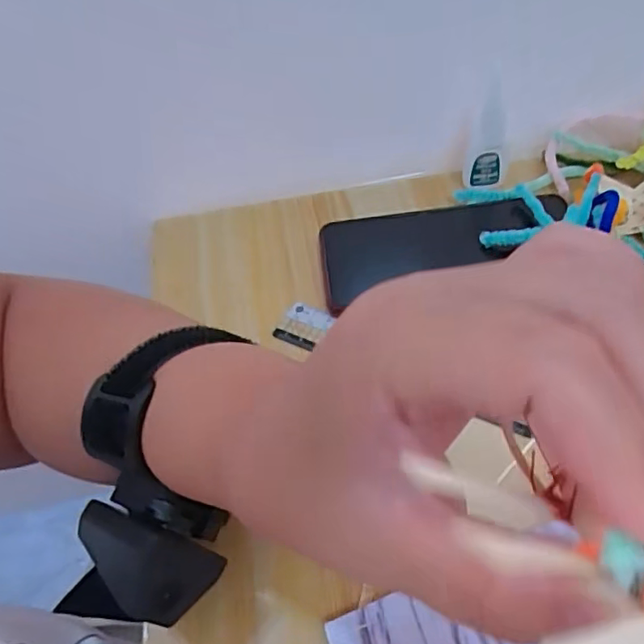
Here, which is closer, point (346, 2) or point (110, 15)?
point (346, 2)

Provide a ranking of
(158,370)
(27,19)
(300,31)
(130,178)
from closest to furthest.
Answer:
1. (158,370)
2. (300,31)
3. (27,19)
4. (130,178)

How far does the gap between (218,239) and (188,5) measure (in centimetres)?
18.4

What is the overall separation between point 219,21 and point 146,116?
0.13m

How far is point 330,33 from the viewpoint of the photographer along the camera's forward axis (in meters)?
0.26

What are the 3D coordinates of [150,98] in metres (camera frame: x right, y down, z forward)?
(-0.095, -0.127, 0.363)

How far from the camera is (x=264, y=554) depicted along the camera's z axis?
0.26 metres

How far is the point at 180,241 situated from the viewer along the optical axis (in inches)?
17.14

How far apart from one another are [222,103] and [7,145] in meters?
0.18

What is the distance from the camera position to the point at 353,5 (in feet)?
0.75

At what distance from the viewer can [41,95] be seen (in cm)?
39.7

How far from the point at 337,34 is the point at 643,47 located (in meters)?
0.25

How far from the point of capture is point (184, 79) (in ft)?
1.10

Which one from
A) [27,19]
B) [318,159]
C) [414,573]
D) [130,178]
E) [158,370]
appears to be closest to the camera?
[414,573]

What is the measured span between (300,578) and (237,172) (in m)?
0.28

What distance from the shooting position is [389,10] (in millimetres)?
237

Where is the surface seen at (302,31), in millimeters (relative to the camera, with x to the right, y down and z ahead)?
(-6, -123, 261)

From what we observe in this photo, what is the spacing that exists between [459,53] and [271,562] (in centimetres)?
26.4

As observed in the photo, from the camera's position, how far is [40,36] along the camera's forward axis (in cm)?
34.9

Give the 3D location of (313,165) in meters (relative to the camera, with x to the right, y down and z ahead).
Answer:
(-0.002, -0.106, 0.411)

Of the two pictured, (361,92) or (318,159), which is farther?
(318,159)

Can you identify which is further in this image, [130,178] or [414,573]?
[130,178]

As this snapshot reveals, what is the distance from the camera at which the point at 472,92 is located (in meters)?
0.34
